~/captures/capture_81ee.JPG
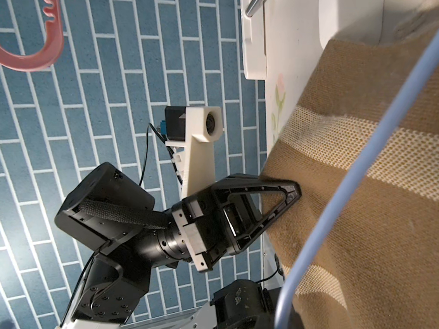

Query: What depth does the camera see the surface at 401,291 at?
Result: 4.6 inches
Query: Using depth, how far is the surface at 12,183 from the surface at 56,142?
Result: 4.6 inches
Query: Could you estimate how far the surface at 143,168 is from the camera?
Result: 25.7 inches
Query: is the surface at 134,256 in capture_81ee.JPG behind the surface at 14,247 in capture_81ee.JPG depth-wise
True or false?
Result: false
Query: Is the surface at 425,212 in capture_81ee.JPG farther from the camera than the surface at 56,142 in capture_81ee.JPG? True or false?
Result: false
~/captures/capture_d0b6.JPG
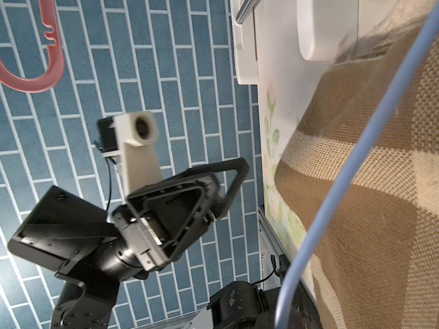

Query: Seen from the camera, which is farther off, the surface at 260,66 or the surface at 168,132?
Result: the surface at 168,132
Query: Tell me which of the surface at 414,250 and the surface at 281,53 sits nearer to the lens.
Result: the surface at 414,250
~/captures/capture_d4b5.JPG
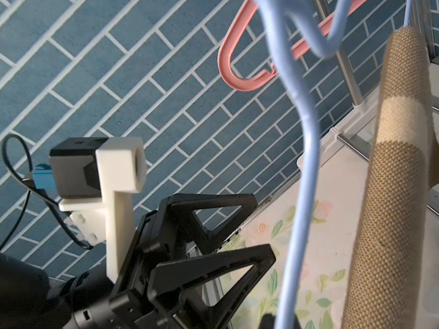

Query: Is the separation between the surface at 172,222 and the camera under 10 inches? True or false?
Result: true
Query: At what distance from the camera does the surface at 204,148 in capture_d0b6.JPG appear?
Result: 27.0 inches
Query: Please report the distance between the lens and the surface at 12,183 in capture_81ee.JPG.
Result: 24.9 inches
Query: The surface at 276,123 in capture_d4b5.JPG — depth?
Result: 23.6 inches
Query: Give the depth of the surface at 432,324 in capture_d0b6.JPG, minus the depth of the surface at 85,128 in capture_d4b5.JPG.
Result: -16.4 inches
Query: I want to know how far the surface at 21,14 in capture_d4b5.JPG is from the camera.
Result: 16.2 inches
